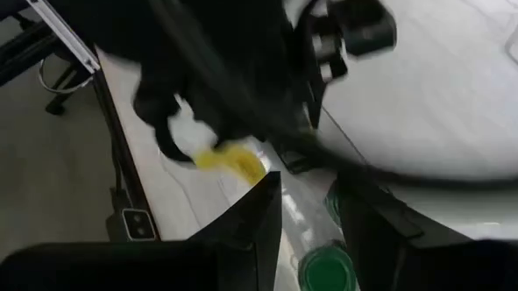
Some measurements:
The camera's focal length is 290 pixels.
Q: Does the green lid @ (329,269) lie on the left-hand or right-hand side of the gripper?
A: right
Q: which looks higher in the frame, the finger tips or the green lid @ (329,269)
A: the finger tips
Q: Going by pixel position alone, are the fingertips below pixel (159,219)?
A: no
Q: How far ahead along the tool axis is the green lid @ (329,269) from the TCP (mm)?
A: 69 mm
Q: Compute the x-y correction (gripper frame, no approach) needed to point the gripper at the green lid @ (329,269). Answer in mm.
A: 22 mm to the right / 114 mm down
